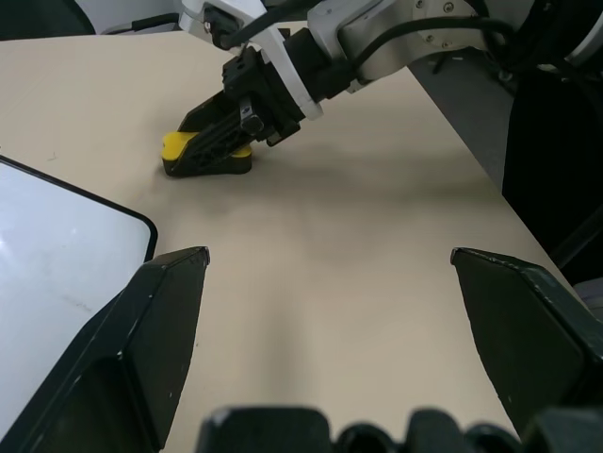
[request] For this image, determine the depth of the yellow eraser at [176, 144]. Report lengths in centimeters. Round it. Leave out the unit.
[reply] 30
[request] Work out how far the surface at [285, 100] is from the camera's viewpoint. Report lengths in centimeters. Round it. Leave out the unit.
[reply] 26
[request] Depth to the surface at [502, 201], please. Report lengths in centimeters. Round it. Leave out the unit.
[reply] 32
[request] Depth reading at the surface at [173, 391] in centimeters? Round it. Leave out the unit.
[reply] 8
[request] Hey, which is nearer the camera, the surface at [286, 61] or the surface at [158, 402]?
[reply] surface at [158, 402]
[request] Need to know the nearer one: the surface at [285, 92] or the surface at [166, 271].
[reply] surface at [166, 271]
[request] How far apart are the yellow eraser at [176, 144] and the surface at [285, 92] in real space, point to point in centimeters? Round it. Leave out the unit.
[reply] 10
[request] Can you measure the surface at [286, 61] to the surface at [502, 201] in centimeters? Round it. Leave out the unit.
[reply] 22
